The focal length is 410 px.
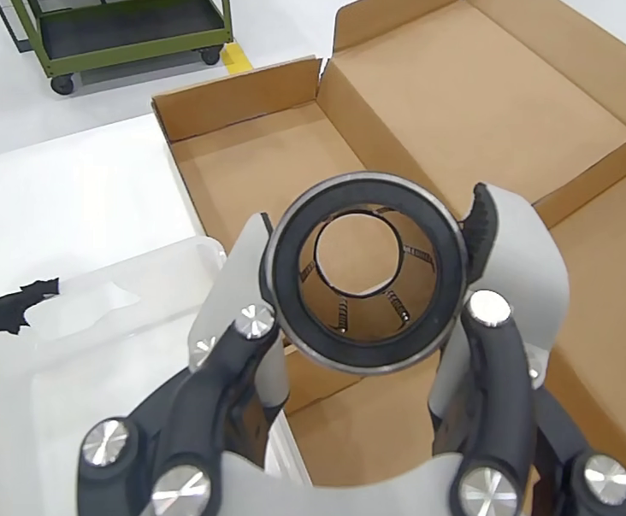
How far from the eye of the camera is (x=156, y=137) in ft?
1.676

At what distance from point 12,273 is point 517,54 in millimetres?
589

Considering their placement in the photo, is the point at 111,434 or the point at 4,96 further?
the point at 4,96

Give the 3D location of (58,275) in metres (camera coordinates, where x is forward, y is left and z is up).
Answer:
(0.420, 0.249, -0.016)

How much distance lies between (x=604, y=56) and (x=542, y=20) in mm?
88

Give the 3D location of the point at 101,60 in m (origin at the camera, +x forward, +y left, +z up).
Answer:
(1.373, 0.728, 0.674)

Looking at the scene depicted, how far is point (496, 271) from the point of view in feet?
0.297

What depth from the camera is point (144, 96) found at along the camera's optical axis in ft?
4.740

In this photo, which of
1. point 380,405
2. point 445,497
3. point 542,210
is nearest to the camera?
point 445,497

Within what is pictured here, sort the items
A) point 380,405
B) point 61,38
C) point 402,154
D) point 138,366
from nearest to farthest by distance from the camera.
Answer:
point 380,405 → point 138,366 → point 402,154 → point 61,38

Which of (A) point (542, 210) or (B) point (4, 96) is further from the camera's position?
(B) point (4, 96)

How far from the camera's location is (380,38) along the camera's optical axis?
48.4 centimetres

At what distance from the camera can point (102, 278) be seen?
12.37 inches

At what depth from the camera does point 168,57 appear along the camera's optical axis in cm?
156.2

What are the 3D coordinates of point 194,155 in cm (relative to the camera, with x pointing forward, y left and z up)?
(48.9, 14.3, 12.3)

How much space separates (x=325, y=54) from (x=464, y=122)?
4.393 feet

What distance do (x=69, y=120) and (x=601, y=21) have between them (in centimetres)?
241.5

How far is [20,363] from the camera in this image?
1.176ft

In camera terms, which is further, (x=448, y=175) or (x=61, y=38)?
(x=61, y=38)

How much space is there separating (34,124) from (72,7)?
1.708 feet

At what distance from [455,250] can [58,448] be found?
37.0 centimetres

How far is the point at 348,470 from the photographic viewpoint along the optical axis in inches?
12.89

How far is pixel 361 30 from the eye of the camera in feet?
1.566
